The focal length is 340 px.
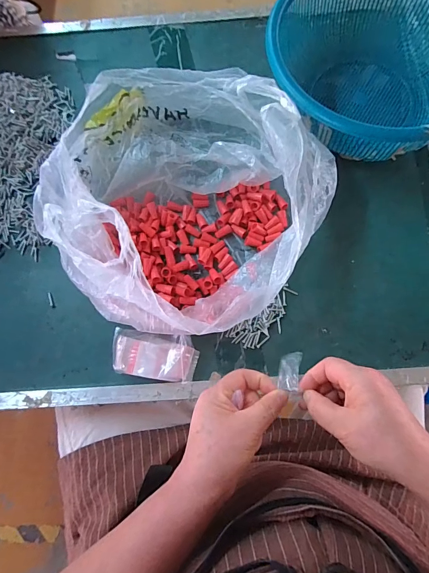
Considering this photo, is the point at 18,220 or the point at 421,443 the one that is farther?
the point at 18,220

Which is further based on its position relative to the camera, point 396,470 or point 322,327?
point 322,327

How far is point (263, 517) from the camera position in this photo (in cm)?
29.2

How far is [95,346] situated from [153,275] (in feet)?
0.38

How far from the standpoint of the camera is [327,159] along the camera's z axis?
0.42m

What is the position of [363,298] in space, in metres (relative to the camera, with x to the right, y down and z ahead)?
(0.191, 0.016, 0.440)

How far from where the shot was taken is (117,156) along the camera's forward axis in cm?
45.0

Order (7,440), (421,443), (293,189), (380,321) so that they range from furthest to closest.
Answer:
(7,440) → (380,321) → (293,189) → (421,443)

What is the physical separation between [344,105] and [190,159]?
26.2cm

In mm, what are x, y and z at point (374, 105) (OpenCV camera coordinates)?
(238, -270, 512)

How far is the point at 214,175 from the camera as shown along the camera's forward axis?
45.2cm

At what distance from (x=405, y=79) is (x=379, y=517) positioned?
22.56 inches

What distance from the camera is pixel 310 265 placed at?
1.479 ft

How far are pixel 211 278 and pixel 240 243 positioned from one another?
0.07 m

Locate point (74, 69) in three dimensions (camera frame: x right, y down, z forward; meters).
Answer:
(-0.226, -0.351, 0.556)

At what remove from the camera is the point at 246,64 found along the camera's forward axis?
0.55 metres

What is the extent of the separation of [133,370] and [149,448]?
10.3 cm

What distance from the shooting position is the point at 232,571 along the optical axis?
0.27 meters

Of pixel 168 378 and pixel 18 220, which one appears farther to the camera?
pixel 18 220

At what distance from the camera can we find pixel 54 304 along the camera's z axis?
1.495 ft

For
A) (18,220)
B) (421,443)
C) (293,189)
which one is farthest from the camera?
(18,220)

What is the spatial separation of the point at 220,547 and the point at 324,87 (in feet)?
1.93

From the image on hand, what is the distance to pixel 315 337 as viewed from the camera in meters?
0.43
